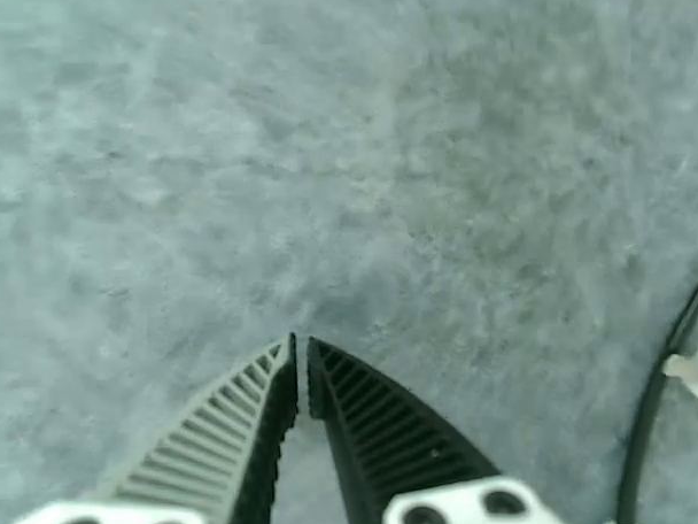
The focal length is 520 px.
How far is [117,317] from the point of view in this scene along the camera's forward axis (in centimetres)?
12.6

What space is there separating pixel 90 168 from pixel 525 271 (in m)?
0.115

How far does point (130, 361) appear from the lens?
0.127 metres

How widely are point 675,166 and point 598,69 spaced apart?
0.118 ft

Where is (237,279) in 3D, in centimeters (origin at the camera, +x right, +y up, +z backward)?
(-2.8, -0.4, -13.0)

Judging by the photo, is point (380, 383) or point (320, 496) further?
point (320, 496)

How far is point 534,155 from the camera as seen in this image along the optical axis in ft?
0.469

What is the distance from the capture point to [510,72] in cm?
14.2

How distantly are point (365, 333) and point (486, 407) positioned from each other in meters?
0.040

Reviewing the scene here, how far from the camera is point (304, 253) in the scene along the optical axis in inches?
5.24

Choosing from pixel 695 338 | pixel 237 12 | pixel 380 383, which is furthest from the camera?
pixel 695 338

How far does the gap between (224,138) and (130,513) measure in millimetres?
87

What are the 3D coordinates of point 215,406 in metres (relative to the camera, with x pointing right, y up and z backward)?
(-0.026, -0.028, -0.101)

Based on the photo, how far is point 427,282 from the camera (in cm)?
13.9

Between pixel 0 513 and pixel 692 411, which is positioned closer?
pixel 0 513

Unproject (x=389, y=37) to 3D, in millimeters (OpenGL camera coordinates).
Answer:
(11, 59, -136)

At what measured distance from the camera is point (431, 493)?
3.00 inches

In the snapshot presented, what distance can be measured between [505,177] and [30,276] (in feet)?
0.402

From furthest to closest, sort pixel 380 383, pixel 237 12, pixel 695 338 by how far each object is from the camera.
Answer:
1. pixel 695 338
2. pixel 237 12
3. pixel 380 383

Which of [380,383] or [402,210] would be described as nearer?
[380,383]

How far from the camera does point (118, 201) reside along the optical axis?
12.6cm

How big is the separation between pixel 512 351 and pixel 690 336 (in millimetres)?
55

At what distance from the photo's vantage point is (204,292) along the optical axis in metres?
0.129
